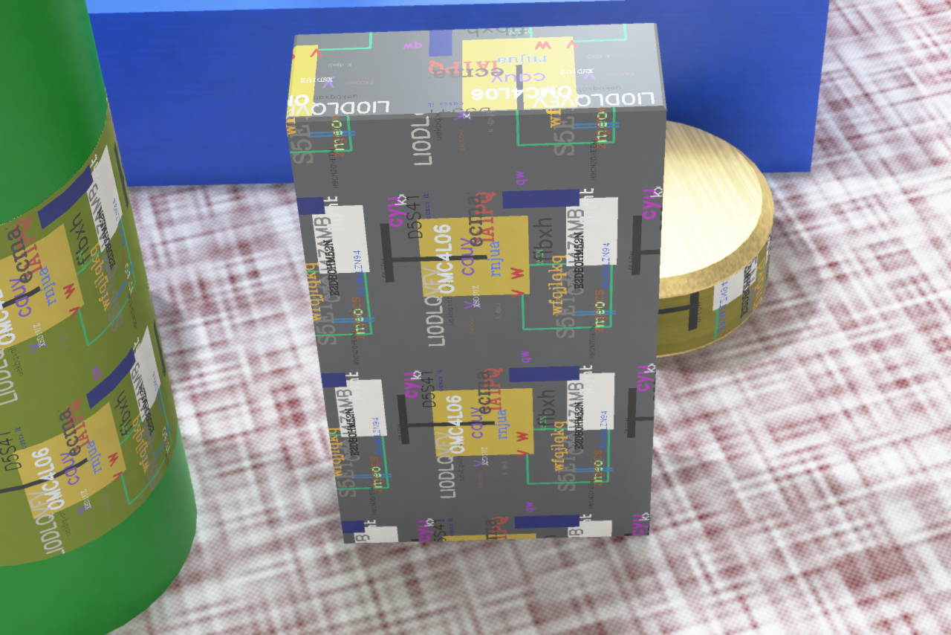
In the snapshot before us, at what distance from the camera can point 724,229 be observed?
1.980 feet

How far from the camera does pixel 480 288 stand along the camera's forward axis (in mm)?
491

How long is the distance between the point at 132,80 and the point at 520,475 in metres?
0.207

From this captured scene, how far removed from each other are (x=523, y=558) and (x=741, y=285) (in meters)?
0.114

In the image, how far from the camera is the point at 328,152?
459 mm

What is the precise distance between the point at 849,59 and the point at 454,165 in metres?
0.300

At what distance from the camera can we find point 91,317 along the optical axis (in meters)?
0.475

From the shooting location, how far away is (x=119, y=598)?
54.0 centimetres

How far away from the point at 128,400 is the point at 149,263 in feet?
0.515

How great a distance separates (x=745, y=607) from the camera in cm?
54.4

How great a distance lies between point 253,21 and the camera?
631mm

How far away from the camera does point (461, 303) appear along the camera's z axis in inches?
19.48

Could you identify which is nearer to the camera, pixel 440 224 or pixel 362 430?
pixel 440 224

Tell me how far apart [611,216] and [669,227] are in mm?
134

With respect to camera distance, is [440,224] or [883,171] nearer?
[440,224]

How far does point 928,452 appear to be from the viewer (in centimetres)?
58.2

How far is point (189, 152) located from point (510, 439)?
7.82 inches

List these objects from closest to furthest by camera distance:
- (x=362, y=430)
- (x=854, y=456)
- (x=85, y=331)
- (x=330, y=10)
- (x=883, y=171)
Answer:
1. (x=85, y=331)
2. (x=362, y=430)
3. (x=854, y=456)
4. (x=330, y=10)
5. (x=883, y=171)

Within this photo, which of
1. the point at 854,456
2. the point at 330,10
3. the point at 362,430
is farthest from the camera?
the point at 330,10

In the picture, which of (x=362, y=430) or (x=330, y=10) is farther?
(x=330, y=10)

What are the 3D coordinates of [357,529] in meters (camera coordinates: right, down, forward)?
(-0.034, 0.062, 0.560)

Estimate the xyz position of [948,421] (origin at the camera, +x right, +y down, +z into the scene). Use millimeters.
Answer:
(145, 32, 590)

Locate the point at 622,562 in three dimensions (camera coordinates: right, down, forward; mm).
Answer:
(42, 71, 557)
